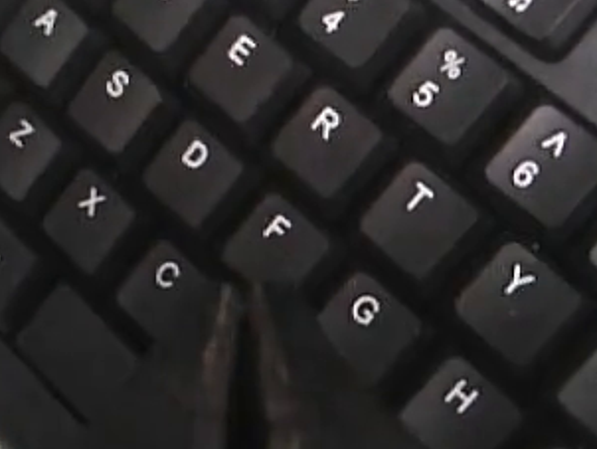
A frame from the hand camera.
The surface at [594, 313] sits 14.9 cm from the camera.
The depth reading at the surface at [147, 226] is 16.8 cm.
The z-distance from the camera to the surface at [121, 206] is 16.9 cm.
